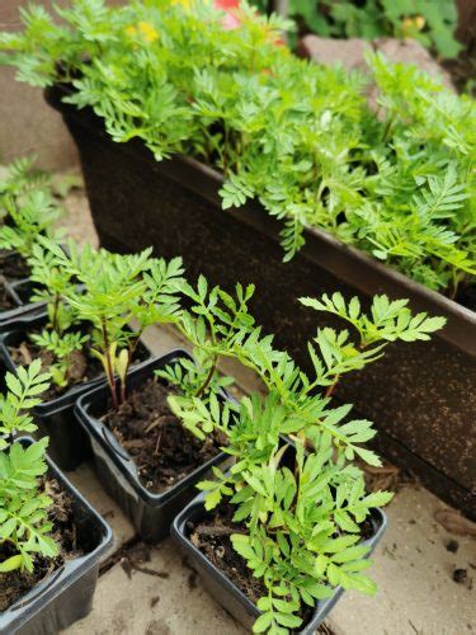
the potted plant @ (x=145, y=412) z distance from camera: 539 mm
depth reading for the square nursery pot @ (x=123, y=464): 507 mm
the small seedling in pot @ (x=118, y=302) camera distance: 458 mm
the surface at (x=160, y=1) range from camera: 622 mm
